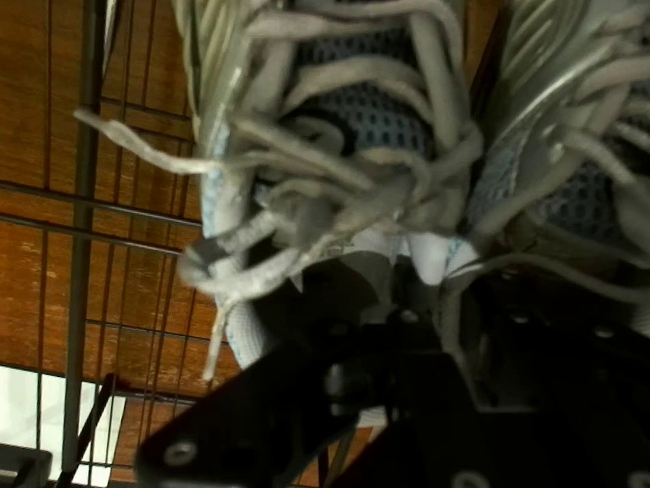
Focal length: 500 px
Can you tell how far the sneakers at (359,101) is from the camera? The camera is 5.2 in from the sneakers at (359,101).
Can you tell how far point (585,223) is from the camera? The camera is 5.4 in from point (585,223).
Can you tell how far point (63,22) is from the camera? The camera is 19.0 in from point (63,22).
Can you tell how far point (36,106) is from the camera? The camera is 20.4 in from point (36,106).
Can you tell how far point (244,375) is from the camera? The camera is 4.1 in from point (244,375).
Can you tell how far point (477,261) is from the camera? The camera is 5.7 in from point (477,261).
